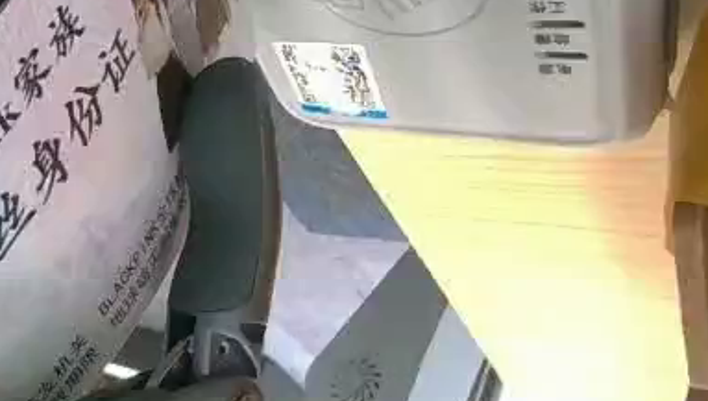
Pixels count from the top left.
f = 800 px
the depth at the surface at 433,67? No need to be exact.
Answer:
about 175mm
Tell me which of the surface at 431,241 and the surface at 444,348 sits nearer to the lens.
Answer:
the surface at 431,241
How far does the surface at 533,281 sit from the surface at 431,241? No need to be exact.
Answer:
about 39mm
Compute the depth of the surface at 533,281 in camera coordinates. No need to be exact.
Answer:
about 307mm
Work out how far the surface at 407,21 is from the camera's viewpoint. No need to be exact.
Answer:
about 166mm
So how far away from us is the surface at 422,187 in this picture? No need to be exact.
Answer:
about 277mm
